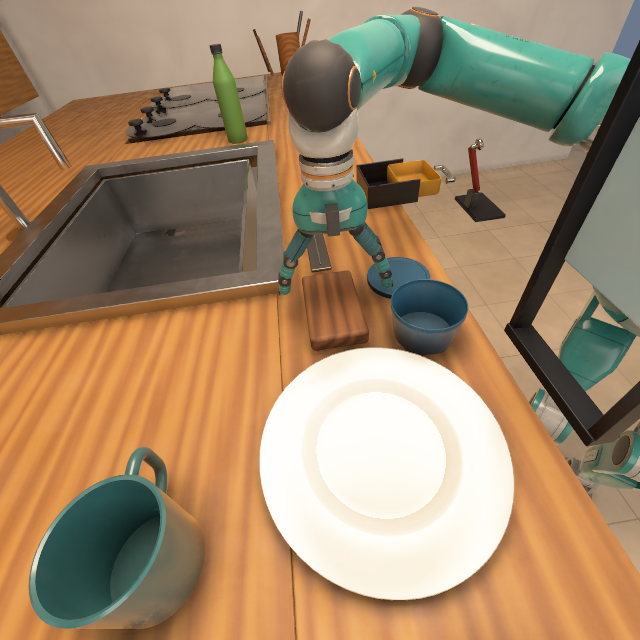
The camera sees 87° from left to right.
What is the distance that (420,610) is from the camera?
0.26 metres

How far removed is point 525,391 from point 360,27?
1424 mm

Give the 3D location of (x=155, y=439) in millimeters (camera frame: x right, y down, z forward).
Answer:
(-191, 139, 387)

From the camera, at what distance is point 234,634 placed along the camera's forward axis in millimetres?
264

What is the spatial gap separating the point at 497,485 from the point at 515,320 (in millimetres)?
213

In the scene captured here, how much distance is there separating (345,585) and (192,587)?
129 millimetres

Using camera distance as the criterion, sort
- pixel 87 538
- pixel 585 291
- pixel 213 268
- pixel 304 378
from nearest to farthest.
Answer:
pixel 87 538 < pixel 304 378 < pixel 213 268 < pixel 585 291

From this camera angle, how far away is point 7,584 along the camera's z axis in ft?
0.99

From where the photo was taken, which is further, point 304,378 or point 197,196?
point 197,196

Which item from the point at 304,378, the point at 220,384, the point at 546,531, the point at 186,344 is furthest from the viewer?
the point at 186,344

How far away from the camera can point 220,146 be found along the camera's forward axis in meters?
1.09

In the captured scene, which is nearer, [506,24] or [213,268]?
[213,268]

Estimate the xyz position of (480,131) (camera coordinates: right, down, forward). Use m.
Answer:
(1.242, -1.459, 2.580)

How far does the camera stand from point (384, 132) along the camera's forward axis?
2.50m

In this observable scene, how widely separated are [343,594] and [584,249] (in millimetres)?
376

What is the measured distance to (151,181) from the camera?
99.1 cm

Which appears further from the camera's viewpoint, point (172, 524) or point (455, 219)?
point (455, 219)

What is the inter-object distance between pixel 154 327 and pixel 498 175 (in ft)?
9.97

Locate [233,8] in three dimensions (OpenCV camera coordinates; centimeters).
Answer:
(-49.9, -179.8, 192.5)

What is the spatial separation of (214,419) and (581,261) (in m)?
0.42

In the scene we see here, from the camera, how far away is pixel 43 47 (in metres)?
1.94

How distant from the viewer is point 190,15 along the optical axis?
1.92 metres

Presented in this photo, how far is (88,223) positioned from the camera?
0.86 m
